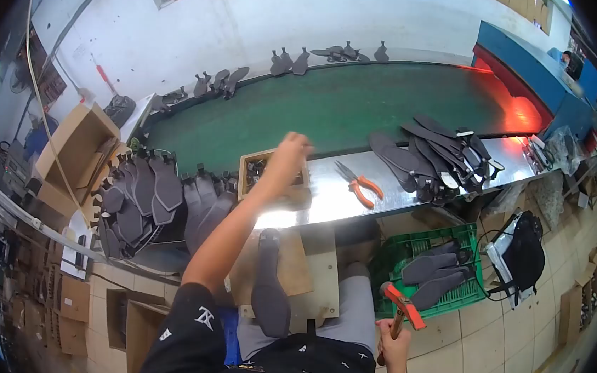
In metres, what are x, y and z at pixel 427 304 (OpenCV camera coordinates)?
(0.433, 0.386, 0.549)

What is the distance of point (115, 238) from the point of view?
434mm

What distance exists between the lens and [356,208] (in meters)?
0.54

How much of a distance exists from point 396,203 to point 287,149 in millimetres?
313

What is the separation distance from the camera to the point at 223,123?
0.84m

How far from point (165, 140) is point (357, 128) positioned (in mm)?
862

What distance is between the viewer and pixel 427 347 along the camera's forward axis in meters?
0.84

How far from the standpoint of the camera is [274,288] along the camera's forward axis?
425 mm

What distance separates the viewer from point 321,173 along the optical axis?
0.61 meters

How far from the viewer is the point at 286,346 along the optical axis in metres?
0.42

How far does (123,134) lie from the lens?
0.93 metres

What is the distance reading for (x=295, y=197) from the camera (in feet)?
1.76

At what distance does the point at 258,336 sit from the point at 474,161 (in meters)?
0.88

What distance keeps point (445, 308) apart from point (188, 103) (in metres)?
1.44

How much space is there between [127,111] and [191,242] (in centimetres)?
111.2

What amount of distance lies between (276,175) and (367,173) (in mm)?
271

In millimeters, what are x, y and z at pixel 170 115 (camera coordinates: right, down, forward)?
(-688, -395, 989)

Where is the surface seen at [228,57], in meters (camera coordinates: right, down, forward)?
(-0.578, -1.078, 1.513)
